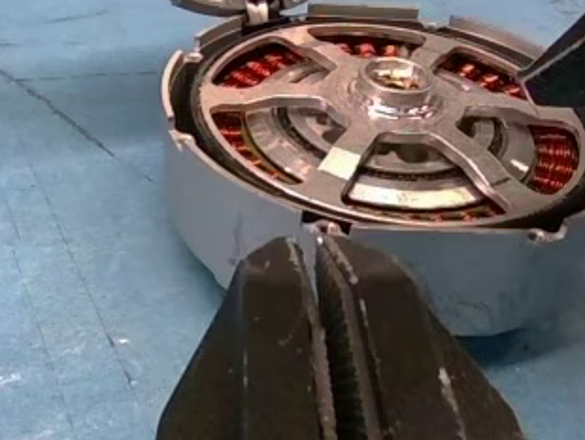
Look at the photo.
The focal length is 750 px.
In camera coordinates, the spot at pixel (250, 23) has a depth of 0.181 m.
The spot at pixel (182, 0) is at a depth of 0.172 m.
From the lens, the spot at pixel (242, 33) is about 0.180 m away.
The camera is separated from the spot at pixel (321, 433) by 0.066 m.
